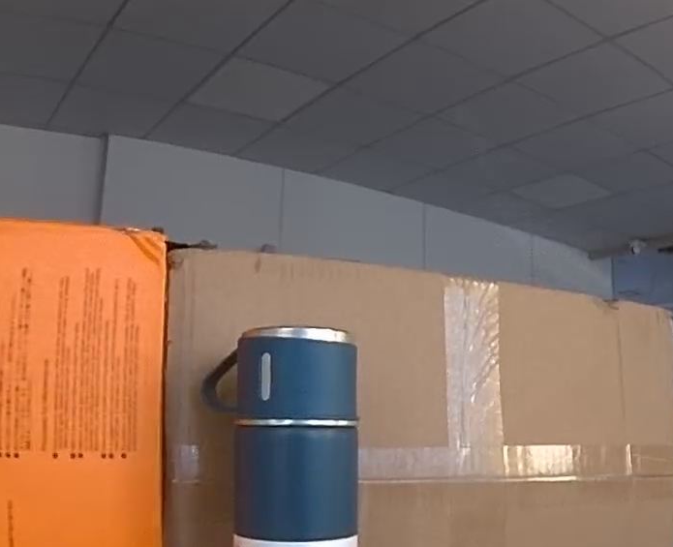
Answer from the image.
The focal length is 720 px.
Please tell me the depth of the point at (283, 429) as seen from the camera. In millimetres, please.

around 348 mm

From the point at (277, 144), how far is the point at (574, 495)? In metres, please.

around 3.957 m

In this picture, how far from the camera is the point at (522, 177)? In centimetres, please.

around 466.0 cm

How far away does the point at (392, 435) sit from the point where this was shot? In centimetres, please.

around 45.2 cm

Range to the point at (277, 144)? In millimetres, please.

around 4302 mm

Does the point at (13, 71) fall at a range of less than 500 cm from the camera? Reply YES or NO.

YES

